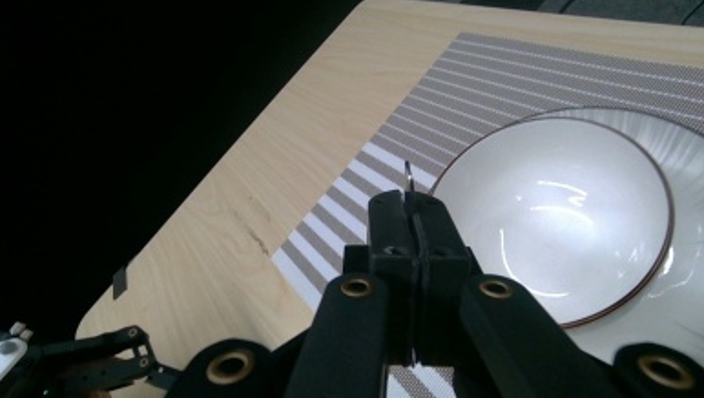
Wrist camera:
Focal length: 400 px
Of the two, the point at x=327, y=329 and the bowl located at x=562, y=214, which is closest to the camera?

point at x=327, y=329

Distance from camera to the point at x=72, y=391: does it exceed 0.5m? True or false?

false

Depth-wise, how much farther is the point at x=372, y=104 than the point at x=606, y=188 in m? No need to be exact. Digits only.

0.22

